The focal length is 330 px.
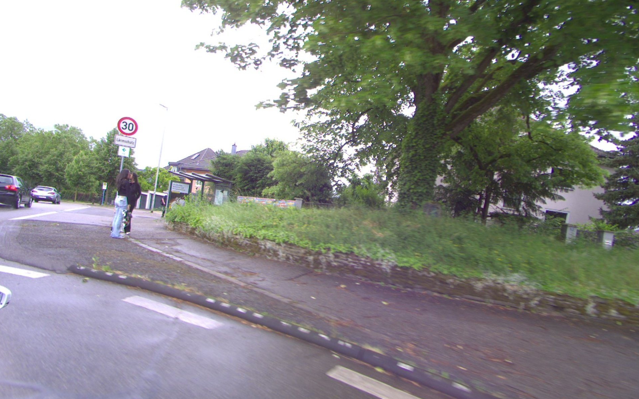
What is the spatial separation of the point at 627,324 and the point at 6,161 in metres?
108

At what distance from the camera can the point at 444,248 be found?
647cm

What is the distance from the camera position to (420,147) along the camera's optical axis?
966 centimetres

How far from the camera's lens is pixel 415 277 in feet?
20.4

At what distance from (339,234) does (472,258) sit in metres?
2.70

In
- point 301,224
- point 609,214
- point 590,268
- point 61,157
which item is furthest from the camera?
point 61,157

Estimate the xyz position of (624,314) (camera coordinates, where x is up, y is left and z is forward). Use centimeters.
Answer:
(-182, -501, 536)

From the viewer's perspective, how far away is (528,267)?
236 inches

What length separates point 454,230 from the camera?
23.0 feet

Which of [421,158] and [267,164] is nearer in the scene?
[421,158]

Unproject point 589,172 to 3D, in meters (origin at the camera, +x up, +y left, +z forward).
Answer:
(1.02, -10.70, 13.08)

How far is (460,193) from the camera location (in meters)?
15.9

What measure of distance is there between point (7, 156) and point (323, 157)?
98.1m

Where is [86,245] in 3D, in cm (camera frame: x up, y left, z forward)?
(-92, 484, 689)

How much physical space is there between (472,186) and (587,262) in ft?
25.2

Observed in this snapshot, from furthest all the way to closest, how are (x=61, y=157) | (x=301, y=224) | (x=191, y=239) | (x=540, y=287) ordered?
1. (x=61, y=157)
2. (x=191, y=239)
3. (x=301, y=224)
4. (x=540, y=287)

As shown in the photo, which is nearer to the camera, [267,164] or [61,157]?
[267,164]

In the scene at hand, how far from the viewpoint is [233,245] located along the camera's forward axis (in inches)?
330

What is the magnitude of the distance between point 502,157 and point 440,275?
9041 mm

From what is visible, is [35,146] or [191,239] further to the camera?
[35,146]

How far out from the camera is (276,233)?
313 inches

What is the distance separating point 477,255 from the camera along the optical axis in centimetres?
619

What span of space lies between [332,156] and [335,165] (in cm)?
81
